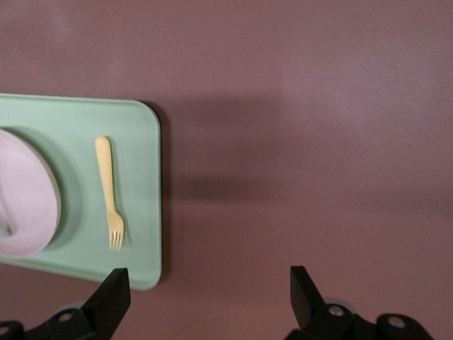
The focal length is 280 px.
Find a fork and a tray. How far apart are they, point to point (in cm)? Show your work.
Fork: pixel (115, 222), depth ≈ 38.6 cm
Tray: pixel (61, 127), depth ≈ 37.1 cm
Difference in the image plane ≈ 14.9 cm
Depth difference = 38.6 − 37.1 = 1.5 cm
Distance = √(difference in the image plane² + depth difference²) = √(14.9² + 1.5²) = 15.0 cm
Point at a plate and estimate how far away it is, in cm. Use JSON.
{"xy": [30, 205], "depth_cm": 41.0}
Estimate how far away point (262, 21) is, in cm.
29.3
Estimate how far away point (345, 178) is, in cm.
31.4
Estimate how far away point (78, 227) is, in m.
0.40
